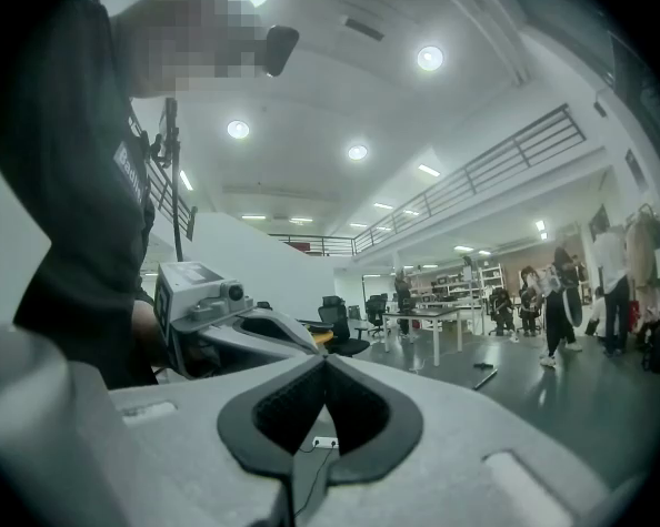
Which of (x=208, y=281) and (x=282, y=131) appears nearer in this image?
(x=208, y=281)

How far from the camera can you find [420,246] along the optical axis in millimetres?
4526

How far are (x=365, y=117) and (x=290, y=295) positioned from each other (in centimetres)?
494.8

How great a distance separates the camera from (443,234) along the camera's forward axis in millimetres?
3514

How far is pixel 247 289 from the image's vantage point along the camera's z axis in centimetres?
367.5

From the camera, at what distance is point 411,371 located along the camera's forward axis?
5.977 ft

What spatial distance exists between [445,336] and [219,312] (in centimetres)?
410.4

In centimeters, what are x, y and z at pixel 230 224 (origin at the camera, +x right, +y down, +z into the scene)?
(-259.1, -104.0, 395.0)

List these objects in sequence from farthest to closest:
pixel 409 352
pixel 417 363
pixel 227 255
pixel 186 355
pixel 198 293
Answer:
pixel 227 255
pixel 409 352
pixel 417 363
pixel 198 293
pixel 186 355

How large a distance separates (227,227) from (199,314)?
15.252 ft

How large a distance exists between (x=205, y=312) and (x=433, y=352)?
3.18m

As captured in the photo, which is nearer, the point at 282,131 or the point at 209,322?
the point at 209,322

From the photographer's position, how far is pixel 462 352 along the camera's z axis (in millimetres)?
2008

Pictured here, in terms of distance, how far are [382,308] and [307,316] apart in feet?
6.37

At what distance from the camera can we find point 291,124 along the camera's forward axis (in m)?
3.69

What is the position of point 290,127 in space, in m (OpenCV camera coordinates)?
(-1.033, -3.690, 3.761)

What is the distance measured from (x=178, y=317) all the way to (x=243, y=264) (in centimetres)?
417.2

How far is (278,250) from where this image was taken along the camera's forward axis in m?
4.32

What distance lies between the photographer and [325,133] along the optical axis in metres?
4.03

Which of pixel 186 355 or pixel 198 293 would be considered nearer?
pixel 186 355

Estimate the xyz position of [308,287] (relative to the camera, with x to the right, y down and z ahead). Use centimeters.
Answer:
(-59.0, 66.7, 449.7)

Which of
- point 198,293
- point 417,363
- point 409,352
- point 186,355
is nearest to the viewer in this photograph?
point 186,355

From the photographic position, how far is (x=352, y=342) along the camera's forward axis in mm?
2150
